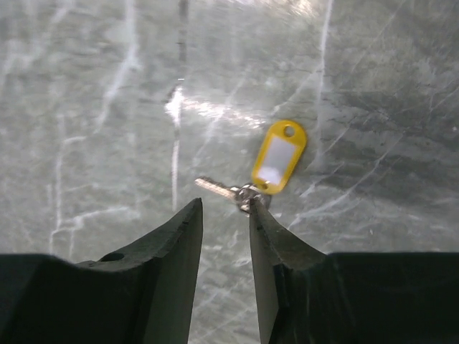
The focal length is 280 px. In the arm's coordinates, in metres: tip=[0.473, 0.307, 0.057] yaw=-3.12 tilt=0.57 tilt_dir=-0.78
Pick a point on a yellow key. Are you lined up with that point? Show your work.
Yellow key: pixel (285, 139)
Spot straight below the gripper: (250, 175)
Gap right in the image ~ 0.022 m
Gap up in the image ~ 0.028 m
Image right, in the arm's axes = (cos(yaw), sin(yaw)) = (cos(-3.12), sin(-3.12)) = (-1.000, -0.022)
Image up, in the arm's axes = (-sin(yaw), cos(yaw)) = (0.022, -1.000)
Move = gap right * image right + gap up * image up = 0.022 * (-1.000, -0.022) + 0.028 * (0.022, -1.000) = (-0.021, -0.028) m
New position = tip + move = (0.473, 0.307) + (-0.021, -0.028) = (0.452, 0.279) m
Length of the move = sqrt((-0.021)**2 + (-0.028)**2) = 0.035 m
Lined up (within 0.02 m)? 0.035 >= 0.02, so no
